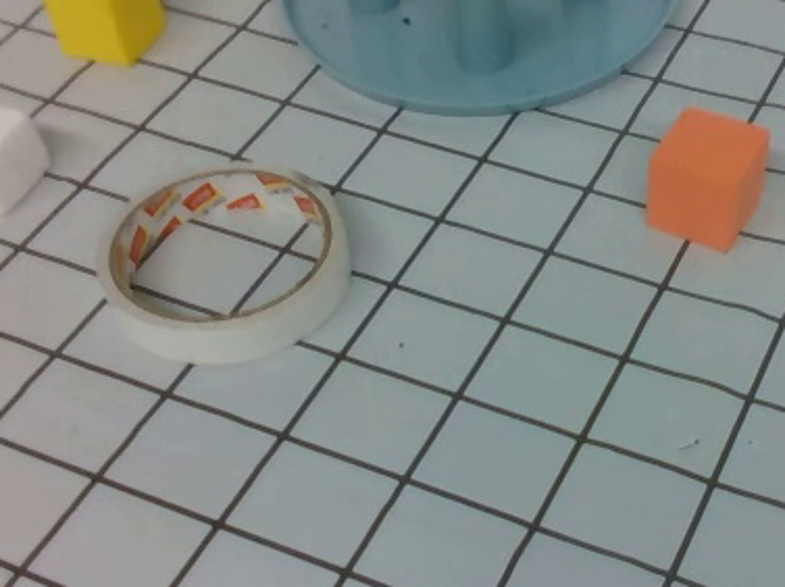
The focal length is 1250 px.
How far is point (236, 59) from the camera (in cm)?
57.6
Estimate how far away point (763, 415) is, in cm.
44.1
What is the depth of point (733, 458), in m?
0.43
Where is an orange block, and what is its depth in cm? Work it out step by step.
Location: (706, 167)
Edge pixels: (685, 238), (726, 118)
Apparent span = √((726 − 685)² + (238 − 118)²) = 127 px
Real span ≈ 4.9 cm
Distance = focal length × real span ÷ apparent span = 1250 × 4.9 ÷ 127 = 48.2 cm
